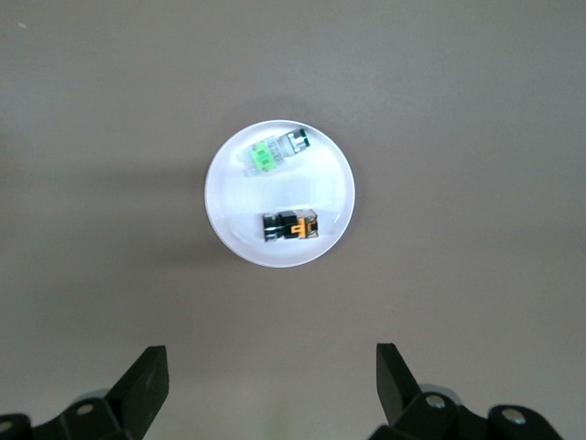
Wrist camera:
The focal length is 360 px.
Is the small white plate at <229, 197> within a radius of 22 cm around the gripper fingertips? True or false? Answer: False
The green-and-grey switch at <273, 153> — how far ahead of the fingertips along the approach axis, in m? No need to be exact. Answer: 0.26 m from the fingertips.
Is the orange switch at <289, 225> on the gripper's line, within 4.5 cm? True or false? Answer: True
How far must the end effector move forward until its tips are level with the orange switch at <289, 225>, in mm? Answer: 267 mm along the approach axis.
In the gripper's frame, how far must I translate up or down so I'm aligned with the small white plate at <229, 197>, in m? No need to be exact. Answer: It's 0.06 m up.
